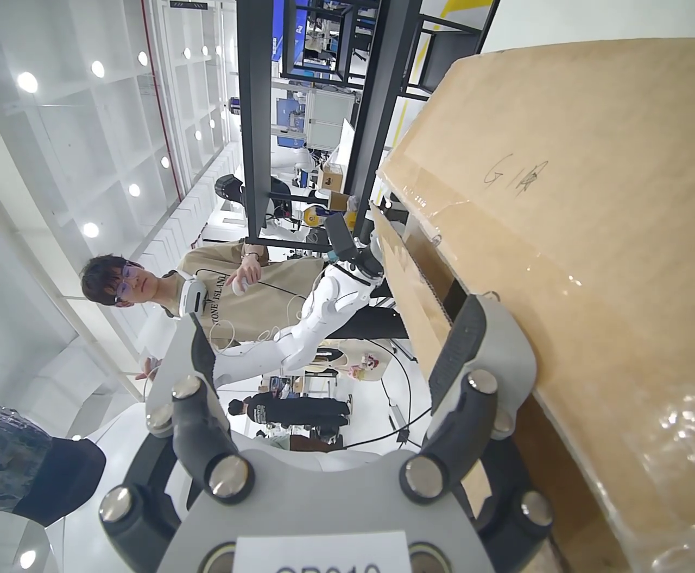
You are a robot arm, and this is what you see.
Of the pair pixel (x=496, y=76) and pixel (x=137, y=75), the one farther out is pixel (x=137, y=75).
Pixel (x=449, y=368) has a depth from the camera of 8.4 cm.
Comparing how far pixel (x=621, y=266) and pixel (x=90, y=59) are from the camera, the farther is pixel (x=90, y=59).
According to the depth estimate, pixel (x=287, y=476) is 5.8 cm from the camera.
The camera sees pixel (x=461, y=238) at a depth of 13.3 cm.
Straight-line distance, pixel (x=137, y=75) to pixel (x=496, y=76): 574.6 cm.
